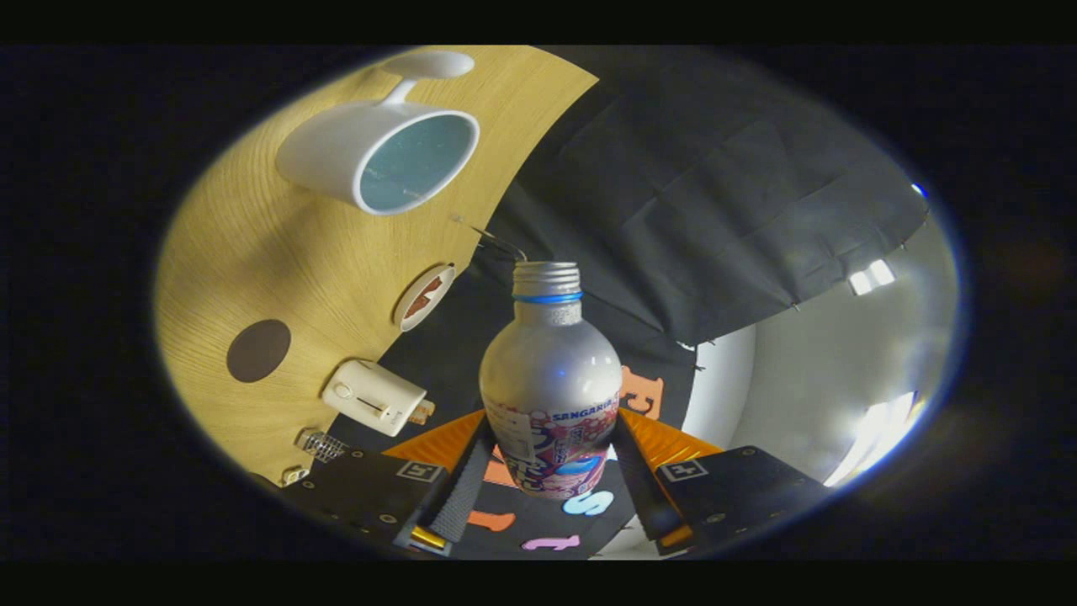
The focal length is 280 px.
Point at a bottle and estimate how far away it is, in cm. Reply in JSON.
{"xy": [551, 363], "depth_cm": 10.0}
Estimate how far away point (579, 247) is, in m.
0.895
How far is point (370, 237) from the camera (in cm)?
24.7
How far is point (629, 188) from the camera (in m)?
0.658
